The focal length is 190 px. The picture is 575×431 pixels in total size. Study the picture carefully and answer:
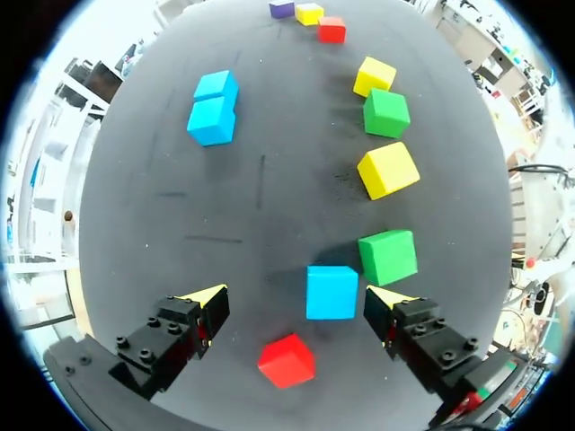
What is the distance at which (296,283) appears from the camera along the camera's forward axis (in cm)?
13.4

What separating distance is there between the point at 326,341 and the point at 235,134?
0.19m

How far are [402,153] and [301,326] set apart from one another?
0.480 ft

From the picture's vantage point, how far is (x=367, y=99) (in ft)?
0.42

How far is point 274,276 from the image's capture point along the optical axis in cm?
13.5

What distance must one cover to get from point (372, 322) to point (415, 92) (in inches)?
8.96

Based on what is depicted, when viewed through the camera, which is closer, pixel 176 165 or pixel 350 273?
pixel 350 273

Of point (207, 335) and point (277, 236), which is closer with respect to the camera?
point (207, 335)

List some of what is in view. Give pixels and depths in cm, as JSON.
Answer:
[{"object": "green cube", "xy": [387, 256], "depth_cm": 10.4}, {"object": "blue cube", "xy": [331, 293], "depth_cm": 10.4}, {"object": "red cube", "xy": [287, 360], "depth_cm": 10.2}, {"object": "yellow cube", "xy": [387, 171], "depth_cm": 10.8}]

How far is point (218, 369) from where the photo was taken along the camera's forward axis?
5.11 inches

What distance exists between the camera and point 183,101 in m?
0.16

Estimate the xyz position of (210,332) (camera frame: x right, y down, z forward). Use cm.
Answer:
(-4.2, 5.6, 7.4)

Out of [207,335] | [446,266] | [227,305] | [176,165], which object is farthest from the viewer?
[176,165]

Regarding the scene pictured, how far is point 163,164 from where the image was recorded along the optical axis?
150mm

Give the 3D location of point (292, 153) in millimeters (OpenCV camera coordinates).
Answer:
(-3, -52, 143)

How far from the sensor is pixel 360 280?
132 mm

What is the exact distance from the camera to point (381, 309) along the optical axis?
8.1 centimetres

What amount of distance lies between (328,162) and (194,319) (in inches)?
5.29
